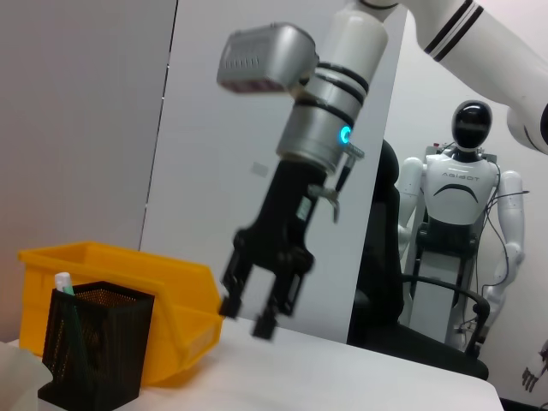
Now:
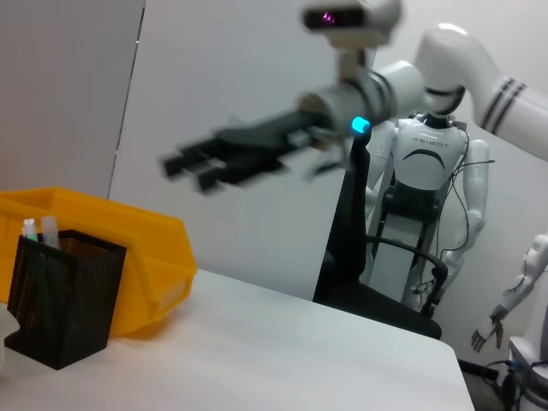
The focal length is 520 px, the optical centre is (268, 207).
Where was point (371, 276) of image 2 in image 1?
[411, 317]
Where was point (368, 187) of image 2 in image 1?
[400, 225]
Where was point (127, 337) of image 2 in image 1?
[158, 386]
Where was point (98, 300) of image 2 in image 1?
[128, 349]
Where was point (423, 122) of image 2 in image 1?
[451, 156]
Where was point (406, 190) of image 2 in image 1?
[440, 226]
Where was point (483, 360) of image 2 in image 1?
[537, 401]
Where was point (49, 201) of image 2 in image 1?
[82, 255]
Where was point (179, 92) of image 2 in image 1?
[203, 144]
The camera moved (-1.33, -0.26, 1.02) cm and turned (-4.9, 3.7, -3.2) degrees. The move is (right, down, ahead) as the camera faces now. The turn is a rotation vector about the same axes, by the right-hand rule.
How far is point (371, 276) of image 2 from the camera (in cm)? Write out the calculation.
In image 1: (411, 317)
Lens distortion: small
Without the rotation = (411, 317) rotated by (4.9, -3.7, 3.2) degrees = (369, 277)
Parallax in x = 369 − 371 = -2 px, too small to triangulate
Estimated depth ≈ 268.4 cm
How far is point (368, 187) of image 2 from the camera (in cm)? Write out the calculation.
In image 1: (400, 225)
Lens distortion: small
Without the rotation = (400, 225) rotated by (4.9, -3.7, 3.2) degrees = (365, 187)
Parallax in x = 365 − 368 = -3 px, too small to triangulate
Estimated depth ≈ 244.4 cm
